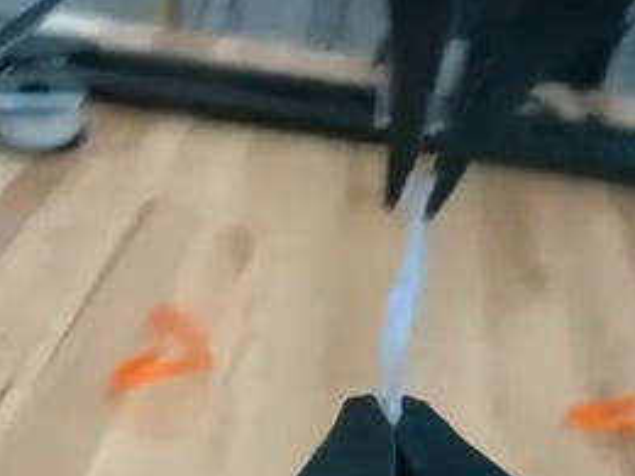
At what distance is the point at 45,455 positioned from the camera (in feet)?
1.11

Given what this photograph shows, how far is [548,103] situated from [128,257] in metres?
0.38

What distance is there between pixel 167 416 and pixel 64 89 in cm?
30.6

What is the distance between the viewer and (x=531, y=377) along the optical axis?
1.359 feet

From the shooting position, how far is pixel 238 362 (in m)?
0.40

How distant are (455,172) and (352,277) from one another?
0.24 metres

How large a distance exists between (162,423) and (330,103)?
1.143 ft

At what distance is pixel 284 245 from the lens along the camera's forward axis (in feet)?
1.62

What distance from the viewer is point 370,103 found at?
2.120 ft

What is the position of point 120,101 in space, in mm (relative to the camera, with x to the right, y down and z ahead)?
(-154, -106, 630)

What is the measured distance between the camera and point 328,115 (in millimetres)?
620

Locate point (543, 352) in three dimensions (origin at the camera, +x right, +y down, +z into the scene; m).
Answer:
(0.125, 0.064, 0.433)

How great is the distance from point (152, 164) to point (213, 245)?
0.11 metres

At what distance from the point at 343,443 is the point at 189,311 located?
35.1 centimetres

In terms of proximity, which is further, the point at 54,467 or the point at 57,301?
the point at 57,301

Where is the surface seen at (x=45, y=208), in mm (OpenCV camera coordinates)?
(-172, -18, 502)

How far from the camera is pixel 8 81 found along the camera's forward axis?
0.59m

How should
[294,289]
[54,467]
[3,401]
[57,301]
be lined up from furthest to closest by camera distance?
[294,289] → [57,301] → [3,401] → [54,467]

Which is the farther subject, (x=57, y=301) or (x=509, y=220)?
(x=509, y=220)

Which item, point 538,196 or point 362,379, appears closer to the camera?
point 362,379

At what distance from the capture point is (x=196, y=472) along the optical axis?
1.110ft

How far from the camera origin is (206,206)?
1.720ft

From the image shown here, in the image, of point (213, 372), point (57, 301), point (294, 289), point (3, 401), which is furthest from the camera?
point (294, 289)
